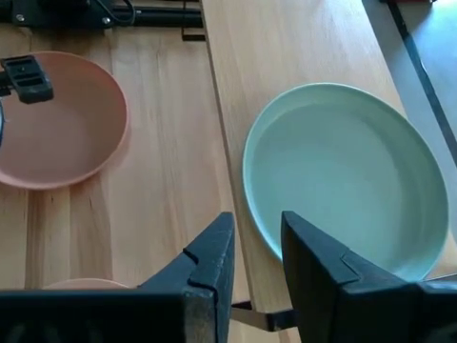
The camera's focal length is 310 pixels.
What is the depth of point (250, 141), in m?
0.254
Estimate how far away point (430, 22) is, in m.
2.006
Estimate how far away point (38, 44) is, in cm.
42.2
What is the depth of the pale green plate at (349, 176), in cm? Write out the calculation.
Physical size ≈ 17.9 cm
Opposite edges: (242, 163), (446, 192)
Size in pixels = √((446 - 242)² + (192 - 163)²) = 206 px
Distance from the camera = focal length · physical size / size in pixels = 310 · 17.9 / 206 = 26.9 cm
